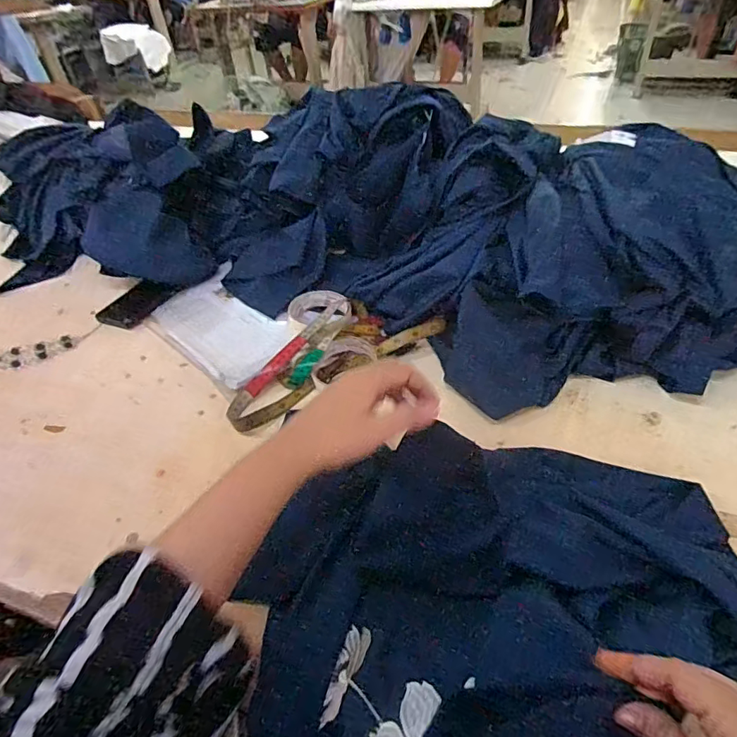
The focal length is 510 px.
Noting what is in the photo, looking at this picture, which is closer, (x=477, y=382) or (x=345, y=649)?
(x=345, y=649)

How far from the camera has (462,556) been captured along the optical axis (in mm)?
403

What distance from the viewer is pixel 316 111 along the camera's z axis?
2.982ft

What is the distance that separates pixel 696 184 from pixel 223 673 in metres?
0.829

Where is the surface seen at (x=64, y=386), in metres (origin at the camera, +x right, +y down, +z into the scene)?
(-0.405, 0.024, 0.698)

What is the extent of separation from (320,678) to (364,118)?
81.6 cm

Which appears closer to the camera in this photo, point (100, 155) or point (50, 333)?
point (50, 333)

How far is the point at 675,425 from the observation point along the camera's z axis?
530 millimetres

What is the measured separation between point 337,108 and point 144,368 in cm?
54.7

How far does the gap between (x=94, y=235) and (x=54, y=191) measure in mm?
204

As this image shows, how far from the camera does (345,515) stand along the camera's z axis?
451mm

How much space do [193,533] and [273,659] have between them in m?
0.145

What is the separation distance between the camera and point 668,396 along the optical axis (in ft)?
1.834

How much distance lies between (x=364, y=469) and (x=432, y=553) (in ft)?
0.322

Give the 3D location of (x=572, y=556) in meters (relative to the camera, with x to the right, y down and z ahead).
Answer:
(0.159, 0.146, 0.386)

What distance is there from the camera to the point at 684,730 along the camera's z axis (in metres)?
0.246

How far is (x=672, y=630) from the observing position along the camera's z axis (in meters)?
0.343

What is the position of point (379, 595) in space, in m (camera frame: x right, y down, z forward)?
(0.010, 0.181, 0.403)

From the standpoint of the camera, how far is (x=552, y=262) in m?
0.586

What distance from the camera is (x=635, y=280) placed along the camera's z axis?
0.564 meters

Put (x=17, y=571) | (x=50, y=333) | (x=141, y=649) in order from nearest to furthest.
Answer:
(x=141, y=649), (x=17, y=571), (x=50, y=333)

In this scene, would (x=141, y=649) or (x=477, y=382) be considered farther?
(x=477, y=382)

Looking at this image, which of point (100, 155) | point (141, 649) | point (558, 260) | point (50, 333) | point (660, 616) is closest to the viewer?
point (141, 649)
